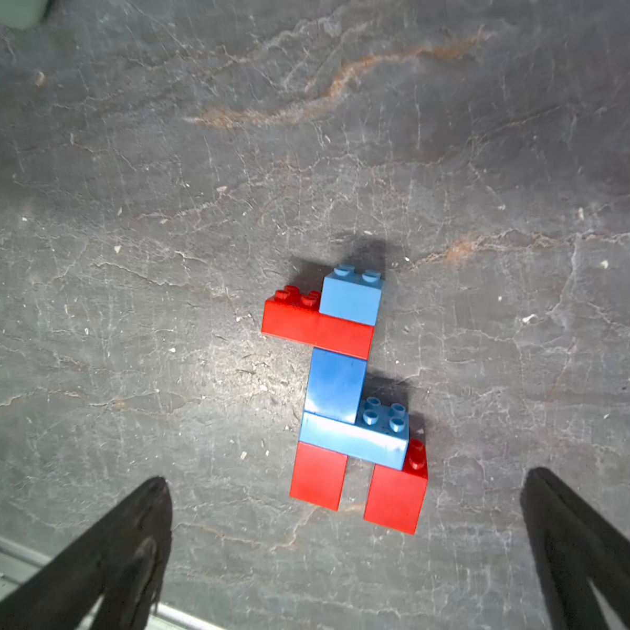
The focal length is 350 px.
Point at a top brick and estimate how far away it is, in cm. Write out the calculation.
Position in the image: (352, 292)
Edge pixels: (323, 286), (380, 300)
Size in pixels = sqrt((380 - 323)^2 + (300 - 286)^2) = 59 px
Real size: about 3.2 cm
Depth = focal length * real size / size in pixels = 350 * 3.2 / 59 = 19.0 cm
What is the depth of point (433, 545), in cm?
25.1
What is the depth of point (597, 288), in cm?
20.2
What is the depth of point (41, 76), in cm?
23.5
